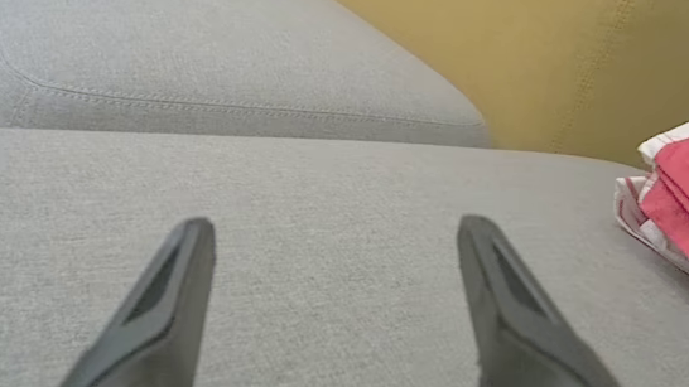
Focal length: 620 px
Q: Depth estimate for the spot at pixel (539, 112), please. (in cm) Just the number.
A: 75.7
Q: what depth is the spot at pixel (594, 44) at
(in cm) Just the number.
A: 70.6
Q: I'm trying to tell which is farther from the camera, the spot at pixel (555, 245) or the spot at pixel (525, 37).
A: spot at pixel (525, 37)
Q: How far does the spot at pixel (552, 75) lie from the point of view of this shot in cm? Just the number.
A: 73.9
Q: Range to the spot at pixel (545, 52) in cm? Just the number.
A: 74.4
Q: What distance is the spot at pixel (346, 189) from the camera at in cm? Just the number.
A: 35.5
